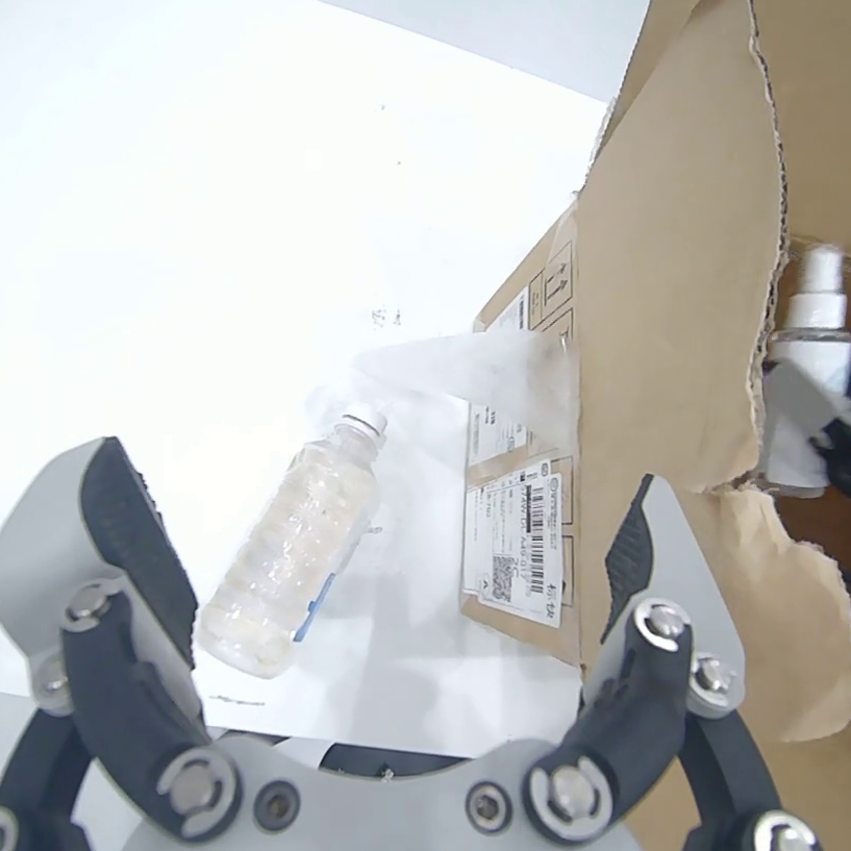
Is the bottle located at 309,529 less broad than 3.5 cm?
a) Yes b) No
b) No
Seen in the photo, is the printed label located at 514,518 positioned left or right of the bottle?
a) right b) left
a) right
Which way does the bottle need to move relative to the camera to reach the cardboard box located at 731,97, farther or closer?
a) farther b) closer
b) closer
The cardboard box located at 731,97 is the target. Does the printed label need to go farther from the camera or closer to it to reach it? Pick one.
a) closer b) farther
a) closer
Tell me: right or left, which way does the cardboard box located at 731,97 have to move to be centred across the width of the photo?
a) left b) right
a) left
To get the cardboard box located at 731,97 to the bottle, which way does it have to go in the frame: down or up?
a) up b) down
b) down
